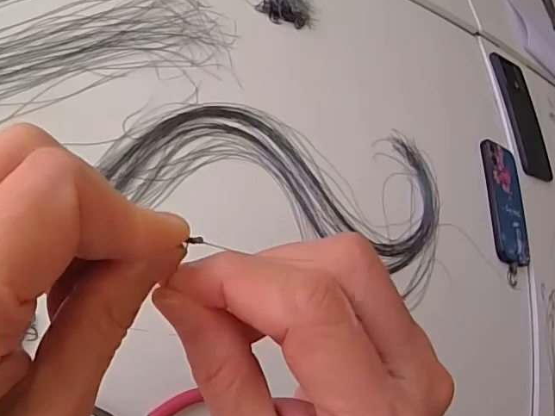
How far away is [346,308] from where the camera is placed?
121mm

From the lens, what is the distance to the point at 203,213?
2.617ft

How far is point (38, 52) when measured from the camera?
1.052ft

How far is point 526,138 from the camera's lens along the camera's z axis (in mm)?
644

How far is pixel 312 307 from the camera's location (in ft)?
0.380

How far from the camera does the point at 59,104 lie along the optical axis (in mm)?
319

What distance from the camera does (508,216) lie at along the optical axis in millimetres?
568

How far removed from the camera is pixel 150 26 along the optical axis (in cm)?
37.7
